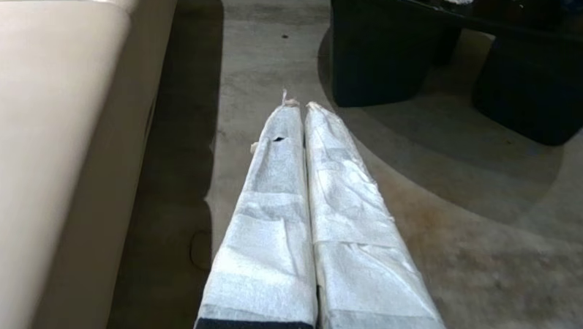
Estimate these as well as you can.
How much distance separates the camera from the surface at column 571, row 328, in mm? ~840 millimeters.
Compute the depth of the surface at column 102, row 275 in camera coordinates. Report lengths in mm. ~547 millimeters.
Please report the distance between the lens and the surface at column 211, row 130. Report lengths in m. ~1.099 meters.
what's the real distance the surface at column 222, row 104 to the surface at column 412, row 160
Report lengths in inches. ~18.6 inches.
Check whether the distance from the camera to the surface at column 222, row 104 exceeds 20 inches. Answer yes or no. Yes.
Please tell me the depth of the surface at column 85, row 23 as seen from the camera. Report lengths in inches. ~23.4 inches.
